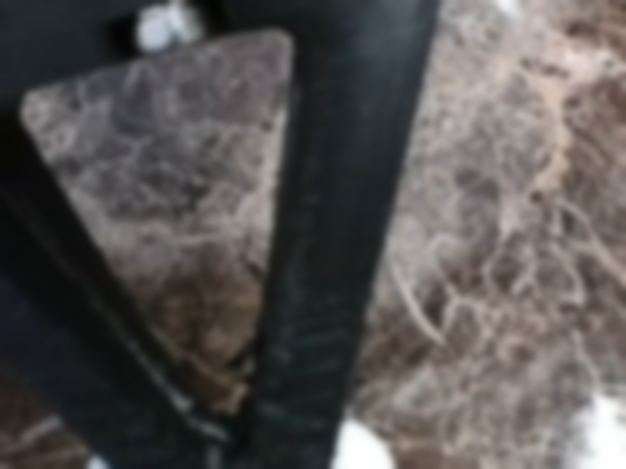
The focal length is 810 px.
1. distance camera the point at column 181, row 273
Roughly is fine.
15 cm
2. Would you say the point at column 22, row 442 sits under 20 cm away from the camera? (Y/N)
Y
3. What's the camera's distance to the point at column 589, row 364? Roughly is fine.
14 cm
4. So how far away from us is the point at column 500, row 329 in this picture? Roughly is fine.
14 cm
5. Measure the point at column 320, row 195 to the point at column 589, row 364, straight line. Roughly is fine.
9 cm
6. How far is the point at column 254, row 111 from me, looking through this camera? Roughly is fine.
17 cm
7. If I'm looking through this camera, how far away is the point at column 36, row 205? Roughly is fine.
9 cm
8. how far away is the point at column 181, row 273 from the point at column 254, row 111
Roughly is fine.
4 cm
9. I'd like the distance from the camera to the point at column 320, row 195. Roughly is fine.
7 cm
